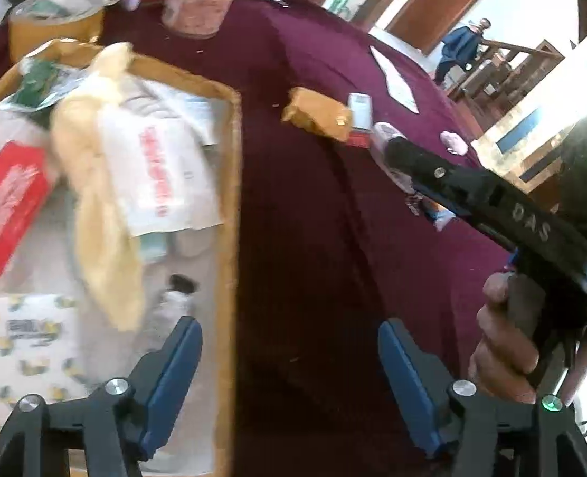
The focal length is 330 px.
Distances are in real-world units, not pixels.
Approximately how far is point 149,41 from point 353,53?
0.429 metres

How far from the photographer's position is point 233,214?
19.2 cm

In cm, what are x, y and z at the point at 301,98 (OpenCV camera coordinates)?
(0.9, -15.1, 32.8)

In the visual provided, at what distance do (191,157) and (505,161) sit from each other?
232.9cm

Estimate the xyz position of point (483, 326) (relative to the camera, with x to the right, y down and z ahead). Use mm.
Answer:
(114, 53, 165)

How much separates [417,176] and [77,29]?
0.321m

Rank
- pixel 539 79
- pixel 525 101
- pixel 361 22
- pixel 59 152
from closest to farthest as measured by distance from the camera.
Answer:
pixel 59 152 < pixel 361 22 < pixel 525 101 < pixel 539 79

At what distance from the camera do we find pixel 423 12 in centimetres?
362.4

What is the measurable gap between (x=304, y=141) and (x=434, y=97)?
54.8 cm

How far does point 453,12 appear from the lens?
3.525m

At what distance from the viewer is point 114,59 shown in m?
0.186

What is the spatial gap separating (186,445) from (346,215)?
0.236 m

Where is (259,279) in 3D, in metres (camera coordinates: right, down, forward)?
(-0.023, 0.029, 0.224)

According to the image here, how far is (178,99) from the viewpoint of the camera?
211 mm

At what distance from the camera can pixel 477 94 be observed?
2929mm

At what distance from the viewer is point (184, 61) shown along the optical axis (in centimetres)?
31.1

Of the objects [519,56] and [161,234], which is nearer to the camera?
[161,234]

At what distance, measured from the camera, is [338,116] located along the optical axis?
333 millimetres

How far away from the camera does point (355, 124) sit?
0.353m

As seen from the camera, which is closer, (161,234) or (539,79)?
(161,234)

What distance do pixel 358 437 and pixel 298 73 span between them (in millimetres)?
430

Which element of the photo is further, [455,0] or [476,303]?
[455,0]

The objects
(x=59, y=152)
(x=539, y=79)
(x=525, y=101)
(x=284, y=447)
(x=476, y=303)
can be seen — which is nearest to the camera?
(x=59, y=152)
